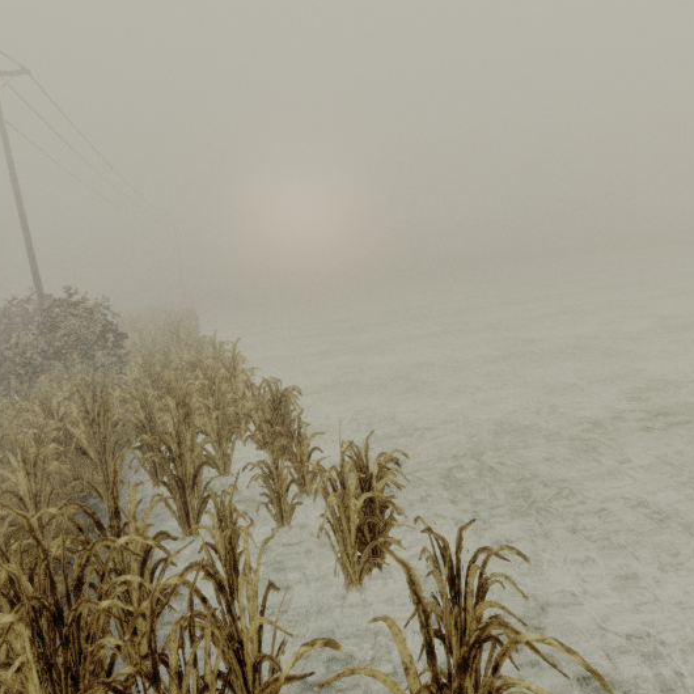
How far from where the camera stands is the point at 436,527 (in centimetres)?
509

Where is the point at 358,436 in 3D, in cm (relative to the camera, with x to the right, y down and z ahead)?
(21, 172, 806)

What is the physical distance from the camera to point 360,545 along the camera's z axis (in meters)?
4.34

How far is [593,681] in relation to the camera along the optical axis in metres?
3.12

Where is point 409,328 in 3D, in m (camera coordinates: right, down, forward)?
(2.89, -0.88, 19.55)

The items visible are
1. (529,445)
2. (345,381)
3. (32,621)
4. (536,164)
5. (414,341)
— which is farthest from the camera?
(536,164)

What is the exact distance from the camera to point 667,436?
21.3 feet

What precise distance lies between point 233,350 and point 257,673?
6077 millimetres

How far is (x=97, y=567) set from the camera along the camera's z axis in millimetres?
3295

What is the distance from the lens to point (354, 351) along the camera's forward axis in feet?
52.9

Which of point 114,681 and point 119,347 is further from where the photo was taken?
point 119,347

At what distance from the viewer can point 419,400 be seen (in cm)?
965

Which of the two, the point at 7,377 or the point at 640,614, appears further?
the point at 7,377

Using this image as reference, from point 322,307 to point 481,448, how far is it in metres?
33.6

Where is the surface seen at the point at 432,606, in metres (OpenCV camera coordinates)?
(0.54, 1.65, 2.68)

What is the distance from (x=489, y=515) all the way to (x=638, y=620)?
1.78 metres

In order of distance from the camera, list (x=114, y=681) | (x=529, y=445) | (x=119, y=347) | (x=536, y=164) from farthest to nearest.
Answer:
(x=536, y=164)
(x=119, y=347)
(x=529, y=445)
(x=114, y=681)

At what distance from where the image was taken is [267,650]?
146 inches

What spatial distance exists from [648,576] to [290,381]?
1017 centimetres

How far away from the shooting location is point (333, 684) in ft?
11.0

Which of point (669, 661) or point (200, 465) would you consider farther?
point (200, 465)
